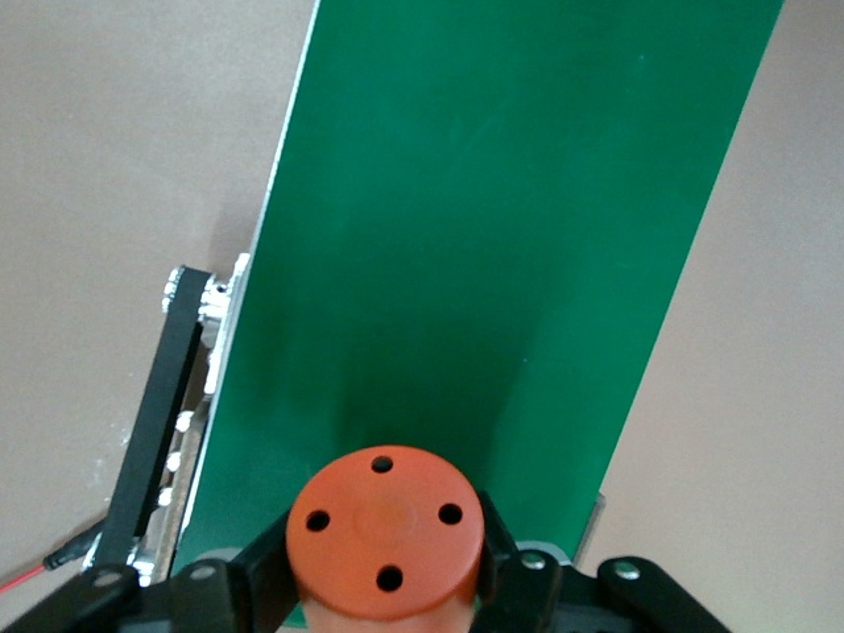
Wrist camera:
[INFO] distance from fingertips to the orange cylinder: 0.045 metres
